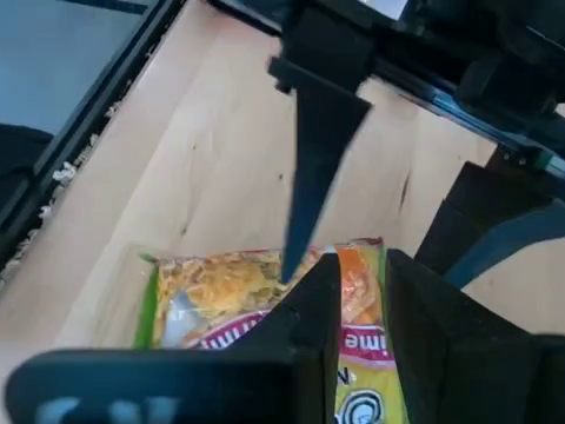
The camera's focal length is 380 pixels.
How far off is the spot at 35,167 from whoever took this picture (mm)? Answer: Around 284 mm.
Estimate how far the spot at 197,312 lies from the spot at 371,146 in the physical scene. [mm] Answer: They're about 170 mm apart.
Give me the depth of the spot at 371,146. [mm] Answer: The depth is 286 mm.
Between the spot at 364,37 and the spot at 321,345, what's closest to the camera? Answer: The spot at 321,345 is in front.
